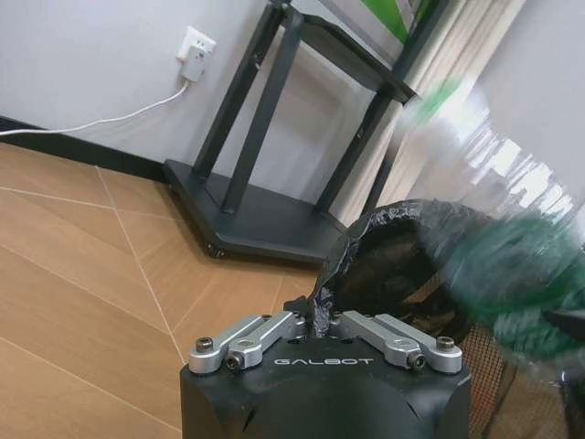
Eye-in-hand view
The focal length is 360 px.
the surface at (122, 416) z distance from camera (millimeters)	413
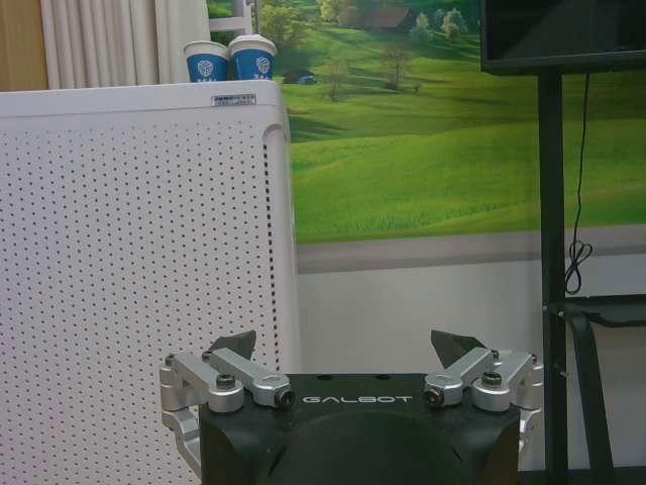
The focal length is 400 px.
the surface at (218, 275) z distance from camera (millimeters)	644
